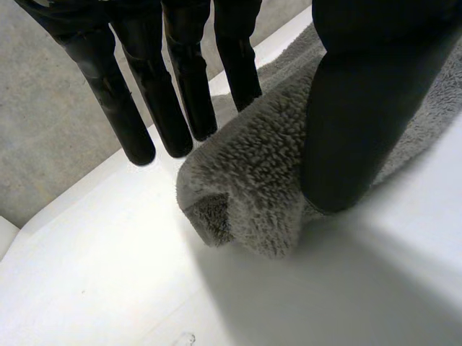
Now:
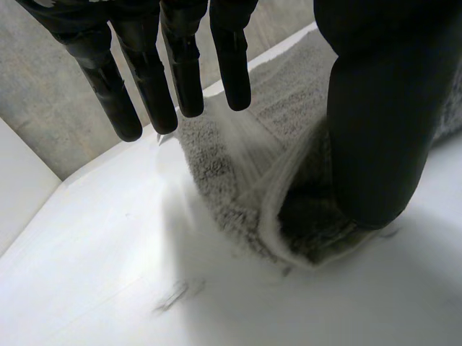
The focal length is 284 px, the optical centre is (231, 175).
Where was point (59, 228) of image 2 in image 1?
[17, 301]
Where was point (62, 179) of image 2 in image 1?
[19, 227]
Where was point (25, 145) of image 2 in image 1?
out of view
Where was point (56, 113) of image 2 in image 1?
[5, 161]
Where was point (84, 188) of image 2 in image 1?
[41, 245]
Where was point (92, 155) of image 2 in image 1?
[49, 197]
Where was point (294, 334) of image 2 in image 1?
out of view
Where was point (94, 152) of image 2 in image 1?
[51, 194]
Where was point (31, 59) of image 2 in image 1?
out of view
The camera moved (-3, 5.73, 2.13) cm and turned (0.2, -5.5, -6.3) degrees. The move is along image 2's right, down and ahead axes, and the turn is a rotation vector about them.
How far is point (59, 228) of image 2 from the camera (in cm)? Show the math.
Match in image 1: (17, 301)
Lens distortion: small
Corrected for the turn = (17, 301) rotated by (-0.2, 5.5, 6.3) degrees = (45, 273)
Disparity in y = 273 - 228 = 45 px
Pixels from centre = 273 - 175 = 98 px
Depth = (focal length * move down - pixels from centre * move ahead) / disparity = (284 * 5.73 - 98 * 2.13) / 45 = (1627.32 - 208.74) / 45 = 1418.58 / 45 = 31.5 cm
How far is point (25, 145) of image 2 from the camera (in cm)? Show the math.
Match in image 1: out of view, so can't triangulate
Depth ≈ 58.4 cm
